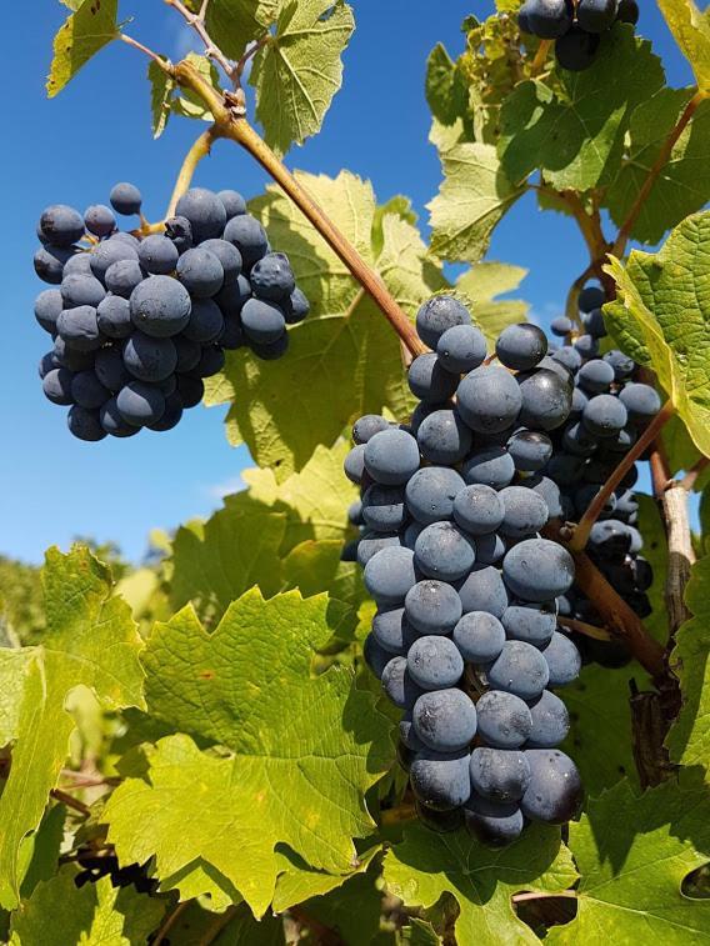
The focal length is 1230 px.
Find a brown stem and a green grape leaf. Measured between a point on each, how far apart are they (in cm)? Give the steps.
Brown stem: at (300, 198), depth ≈ 31.8 cm
Green grape leaf: at (263, 742), depth ≈ 32.1 cm
Offset across the image ≈ 14.2 cm
Depth offset = 32.1 − 31.8 = 0.3 cm
Straight-line distance = √(offset across the image² + depth offset²) = √(14.2² + 0.3²) = 14.2 cm
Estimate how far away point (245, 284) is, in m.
0.33
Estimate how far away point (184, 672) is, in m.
0.33
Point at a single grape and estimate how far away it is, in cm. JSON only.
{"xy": [551, 787], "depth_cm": 26.0}
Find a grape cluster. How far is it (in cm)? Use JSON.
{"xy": [471, 577], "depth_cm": 27.1}
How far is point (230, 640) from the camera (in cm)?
32.3
